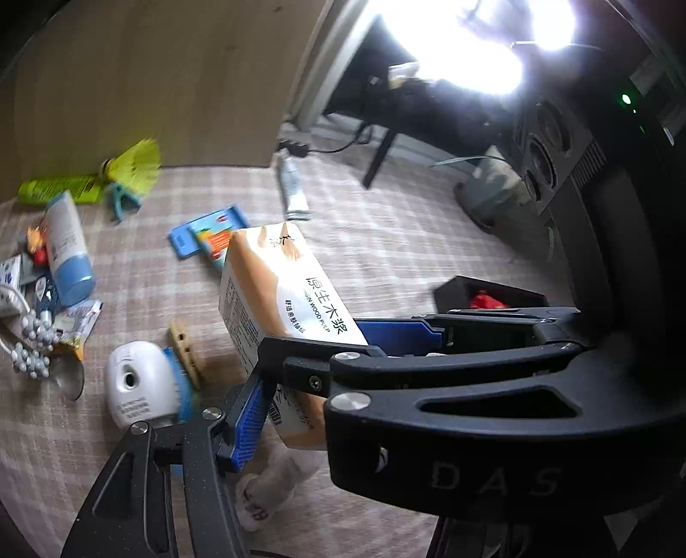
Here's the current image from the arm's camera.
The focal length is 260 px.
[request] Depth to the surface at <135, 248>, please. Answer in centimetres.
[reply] Looks like 19.3 cm.
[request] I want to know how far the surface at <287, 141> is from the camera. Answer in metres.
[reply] Depth: 0.339 m.
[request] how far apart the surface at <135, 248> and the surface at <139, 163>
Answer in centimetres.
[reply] Estimated: 11.6 cm.
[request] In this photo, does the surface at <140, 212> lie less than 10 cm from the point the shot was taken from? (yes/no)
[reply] No.
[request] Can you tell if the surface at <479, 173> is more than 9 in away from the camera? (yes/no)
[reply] Yes.
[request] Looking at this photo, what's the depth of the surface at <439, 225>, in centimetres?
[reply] Approximately 42.7 cm.
